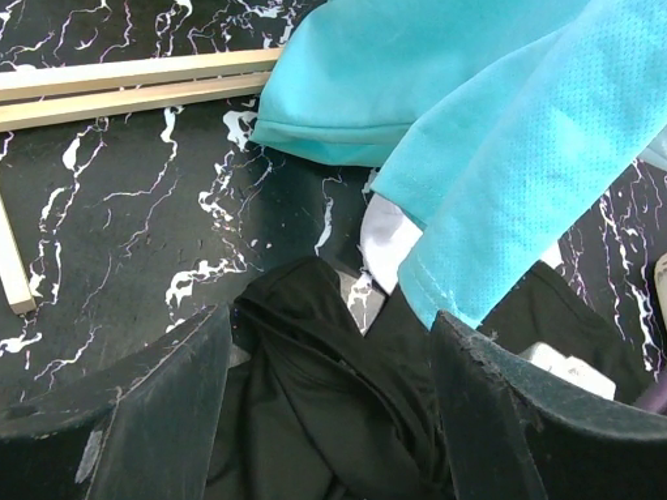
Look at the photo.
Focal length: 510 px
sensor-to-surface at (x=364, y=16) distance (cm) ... 31.6
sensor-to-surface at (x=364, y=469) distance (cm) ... 31.1
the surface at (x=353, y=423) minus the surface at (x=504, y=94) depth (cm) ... 12.6
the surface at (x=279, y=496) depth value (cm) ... 29.5
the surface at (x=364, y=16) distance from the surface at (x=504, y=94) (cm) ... 15.0
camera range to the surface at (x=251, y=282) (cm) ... 35.9
